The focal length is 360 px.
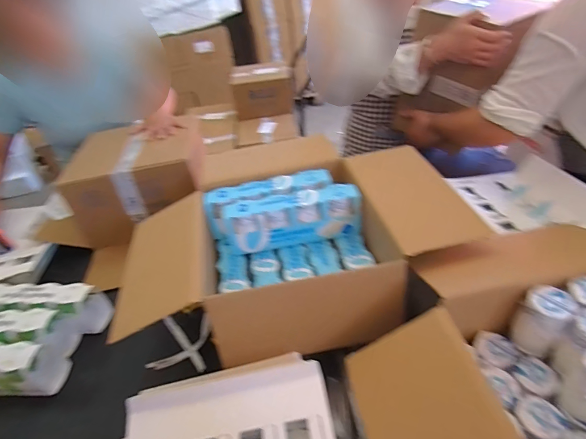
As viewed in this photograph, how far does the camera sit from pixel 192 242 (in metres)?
0.615

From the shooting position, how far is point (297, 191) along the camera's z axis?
2.431ft

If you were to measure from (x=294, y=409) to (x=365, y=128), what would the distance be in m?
0.925

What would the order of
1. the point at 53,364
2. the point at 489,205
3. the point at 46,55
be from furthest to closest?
the point at 46,55 > the point at 489,205 > the point at 53,364

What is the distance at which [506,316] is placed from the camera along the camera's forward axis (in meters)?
0.540

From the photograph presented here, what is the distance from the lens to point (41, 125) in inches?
45.95

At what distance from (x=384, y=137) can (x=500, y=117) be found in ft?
1.544

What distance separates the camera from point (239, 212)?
70.3cm

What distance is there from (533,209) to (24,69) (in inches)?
54.13

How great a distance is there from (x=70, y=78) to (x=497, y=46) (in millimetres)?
1215

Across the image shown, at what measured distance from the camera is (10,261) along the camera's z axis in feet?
2.817

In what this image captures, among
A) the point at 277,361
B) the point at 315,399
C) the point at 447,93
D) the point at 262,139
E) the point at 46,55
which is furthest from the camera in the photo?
the point at 262,139

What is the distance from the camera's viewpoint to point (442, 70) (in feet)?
2.847

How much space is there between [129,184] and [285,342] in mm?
543

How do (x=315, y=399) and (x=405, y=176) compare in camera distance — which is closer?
(x=315, y=399)

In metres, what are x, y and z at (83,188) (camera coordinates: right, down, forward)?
(-0.517, -0.076, 0.881)

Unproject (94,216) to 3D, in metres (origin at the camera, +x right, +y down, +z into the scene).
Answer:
(-0.524, -0.009, 0.940)

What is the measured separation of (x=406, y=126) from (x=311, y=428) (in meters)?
0.814

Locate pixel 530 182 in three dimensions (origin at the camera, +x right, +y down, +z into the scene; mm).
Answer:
(544, -84, 816)

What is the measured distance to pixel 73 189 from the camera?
884 millimetres

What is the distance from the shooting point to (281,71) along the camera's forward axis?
1.935 m

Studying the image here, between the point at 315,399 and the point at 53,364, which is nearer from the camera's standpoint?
the point at 315,399

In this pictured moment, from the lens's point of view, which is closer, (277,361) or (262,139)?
(277,361)
